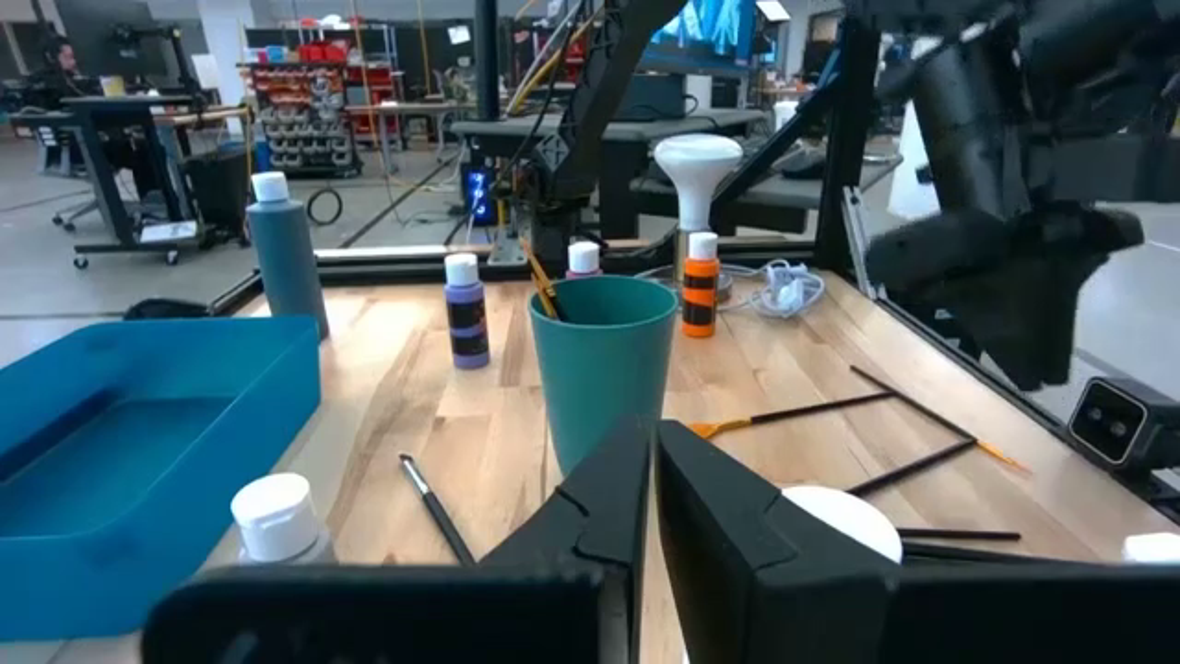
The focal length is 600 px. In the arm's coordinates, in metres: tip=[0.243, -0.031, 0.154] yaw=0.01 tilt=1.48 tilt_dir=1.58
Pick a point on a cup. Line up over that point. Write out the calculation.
Cup: at (603, 351)
Spot straight below the gripper: below the image
Gap right in the image ≈ -0.008 m
Gap up in the image ≈ 0.211 m
Image right, in the arm's axes = (cos(yaw), sin(yaw)) = (cos(0.01), sin(0.01)) = (1.000, 0.010)
Image up, in the arm's axes = (-sin(yaw), cos(yaw)) = (-0.010, 1.000)
Move = gap right × image right + gap up × image up = -0.008 × (1.000, 0.010) + 0.211 × (-0.010, 1.000) = (-0.010, 0.211) m
New position = tip + move = (0.243, -0.031) + (-0.010, 0.211) = (0.233, 0.180) m
Distance to move = √((-0.010)² + 0.211²) = 0.211 m
Lined up already (within 0.02 m)? 0.211 ≥ 0.02, so no
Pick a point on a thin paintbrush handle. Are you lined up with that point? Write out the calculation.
Thin paintbrush handle: at (944, 454)
Spot straight below the gripper: below the image
Gap right in the image ≈ 0.227 m
Gap up in the image ≈ 0.246 m
Image right, in the arm's axes = (cos(yaw), sin(yaw)) = (cos(0.01), sin(0.01)) = (1.000, 0.010)
Image up, in the arm's axes = (-sin(yaw), cos(yaw)) = (-0.010, 1.000)
Move = gap right × image right + gap up × image up = 0.227 × (1.000, 0.010) + 0.246 × (-0.010, 1.000) = (0.225, 0.248) m
New position = tip + move = (0.243, -0.031) + (0.225, 0.248) = (0.468, 0.217) m
Distance to move = √(0.225² + 0.248²) = 0.335 m
Lined up (within 0.02 m)? 0.335 ≥ 0.02, so no
